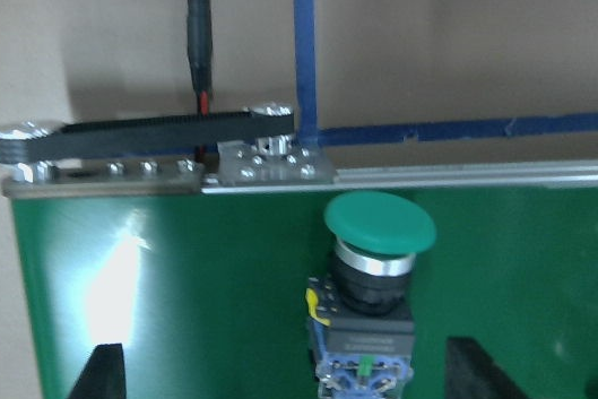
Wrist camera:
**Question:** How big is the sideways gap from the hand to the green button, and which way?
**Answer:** right by 4.1 cm

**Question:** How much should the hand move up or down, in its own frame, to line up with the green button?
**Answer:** up by 3.0 cm

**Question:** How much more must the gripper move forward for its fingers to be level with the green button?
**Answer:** 4.4 cm

